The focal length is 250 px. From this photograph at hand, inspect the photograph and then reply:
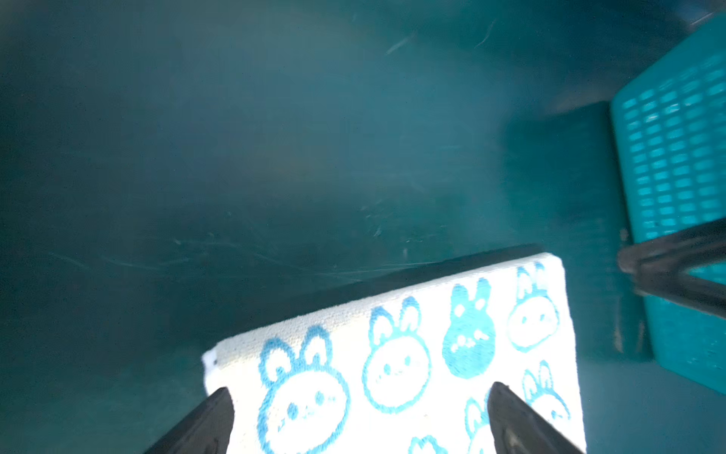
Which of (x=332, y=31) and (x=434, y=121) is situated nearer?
(x=332, y=31)

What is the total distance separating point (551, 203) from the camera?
0.226 meters

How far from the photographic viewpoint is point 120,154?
118 mm

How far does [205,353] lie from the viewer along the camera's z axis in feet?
0.409

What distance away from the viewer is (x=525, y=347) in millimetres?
198

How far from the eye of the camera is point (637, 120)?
9.47 inches

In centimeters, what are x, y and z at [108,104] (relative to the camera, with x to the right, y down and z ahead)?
(-11.6, -5.7, 11.8)

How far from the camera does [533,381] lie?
200 millimetres

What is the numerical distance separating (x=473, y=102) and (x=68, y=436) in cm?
29.1

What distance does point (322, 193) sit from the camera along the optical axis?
0.497ft

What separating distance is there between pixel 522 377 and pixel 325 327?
6.42 inches

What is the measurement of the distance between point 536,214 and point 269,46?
0.232 m

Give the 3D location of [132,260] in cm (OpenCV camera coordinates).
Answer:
(-10.5, 1.1, 11.7)

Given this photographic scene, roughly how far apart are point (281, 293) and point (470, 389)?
0.478 feet

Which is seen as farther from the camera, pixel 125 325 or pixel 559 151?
pixel 559 151

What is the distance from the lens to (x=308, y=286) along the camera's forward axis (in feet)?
0.477

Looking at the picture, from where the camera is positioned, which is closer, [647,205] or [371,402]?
[371,402]

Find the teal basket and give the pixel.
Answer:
(676,157)
